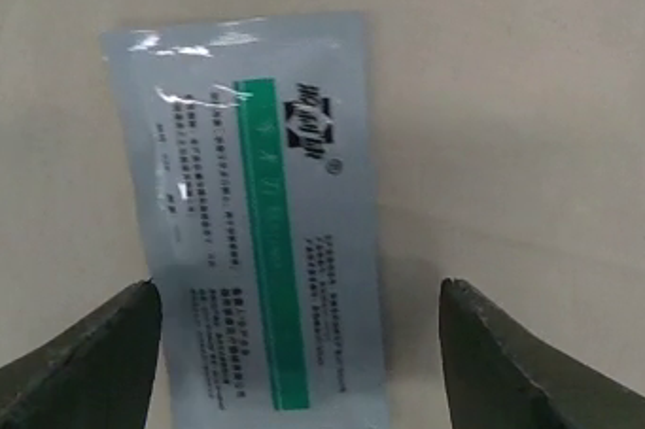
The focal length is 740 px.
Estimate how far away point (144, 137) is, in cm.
14.8
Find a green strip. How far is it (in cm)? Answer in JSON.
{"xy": [260, 123], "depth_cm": 14.6}
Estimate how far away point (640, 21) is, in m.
0.146
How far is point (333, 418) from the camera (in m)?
0.165
